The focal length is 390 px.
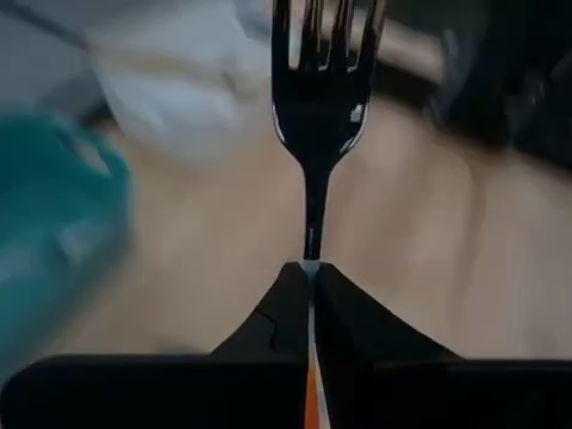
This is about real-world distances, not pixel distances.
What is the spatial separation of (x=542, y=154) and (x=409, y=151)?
0.167m

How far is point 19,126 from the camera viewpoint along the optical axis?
0.991ft

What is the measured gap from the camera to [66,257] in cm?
30.7

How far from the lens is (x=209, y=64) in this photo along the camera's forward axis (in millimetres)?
478

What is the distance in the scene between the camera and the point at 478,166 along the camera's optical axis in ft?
1.468

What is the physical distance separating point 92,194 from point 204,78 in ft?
0.686

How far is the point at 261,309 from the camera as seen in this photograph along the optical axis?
7.6cm

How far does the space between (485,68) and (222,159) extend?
0.310 m

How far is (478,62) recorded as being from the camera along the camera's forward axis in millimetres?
433

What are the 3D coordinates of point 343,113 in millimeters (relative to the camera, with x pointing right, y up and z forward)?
(16, 27, 104)

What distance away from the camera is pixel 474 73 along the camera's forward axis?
44.2 centimetres

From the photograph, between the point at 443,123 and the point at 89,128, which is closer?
the point at 89,128

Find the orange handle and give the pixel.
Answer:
(314, 399)

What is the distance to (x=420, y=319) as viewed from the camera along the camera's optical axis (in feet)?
1.060

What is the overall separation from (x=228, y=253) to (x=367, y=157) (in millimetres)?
197

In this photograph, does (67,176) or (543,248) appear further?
(543,248)

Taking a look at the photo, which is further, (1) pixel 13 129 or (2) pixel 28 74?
(2) pixel 28 74

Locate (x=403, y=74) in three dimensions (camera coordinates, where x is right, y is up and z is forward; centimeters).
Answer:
(15.6, 18.6, 51.4)
